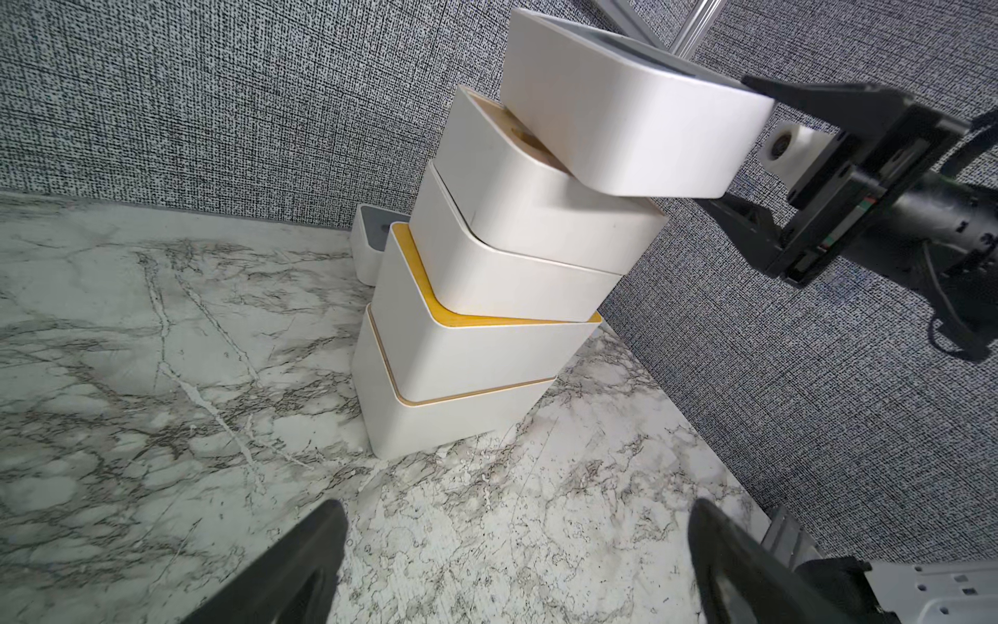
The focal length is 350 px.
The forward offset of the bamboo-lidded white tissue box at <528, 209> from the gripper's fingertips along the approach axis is 16.6 centimetres.
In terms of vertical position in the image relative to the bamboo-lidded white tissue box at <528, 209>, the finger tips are further down.
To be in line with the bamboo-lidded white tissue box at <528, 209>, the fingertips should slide 1.2 centimetres right.
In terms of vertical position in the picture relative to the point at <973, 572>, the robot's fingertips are further up.
